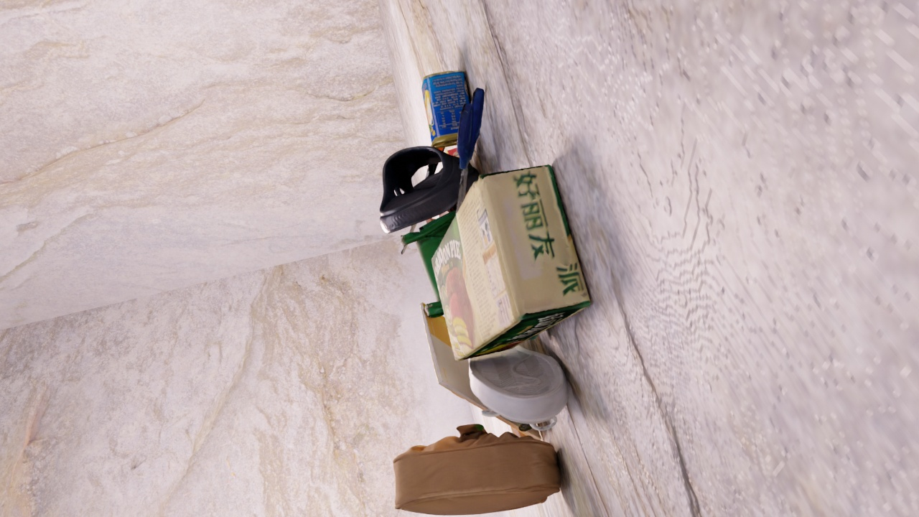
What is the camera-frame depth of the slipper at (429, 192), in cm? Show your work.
Edges: (414, 146), (414, 224)
Physical size across the line of sight ≈ 9.8 cm
Apparent size = 224 - 146 = 78 px
Focal length ≈ 660 px
Depth = focal length × physical size / apparent size = 660 × 9.8 / 78 = 82.9 cm
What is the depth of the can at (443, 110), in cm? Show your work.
Edges: (441, 72), (455, 145)
Physical size across the line of sight ≈ 9.5 cm
Apparent size = √((455 - 441)² + (145 - 72)²) = 74 px
Depth = focal length × physical size / apparent size = 660 × 9.5 / 74 = 84.7 cm
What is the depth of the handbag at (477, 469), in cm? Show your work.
Edges: (393, 469), (560, 469)
Physical size across the line of sight ≈ 20.8 cm
Apparent size = 560 - 393 = 167 px
Depth = focal length × physical size / apparent size = 660 × 20.8 / 167 = 82.2 cm
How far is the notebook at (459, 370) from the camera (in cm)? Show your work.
Edges: (422, 303), (533, 437)
Physical size across the line of sight ≈ 23.5 cm
Apparent size = √((533 - 422)² + (437 - 303)²) = 174 px
Depth = focal length × physical size / apparent size = 660 × 23.5 / 174 = 89.1 cm
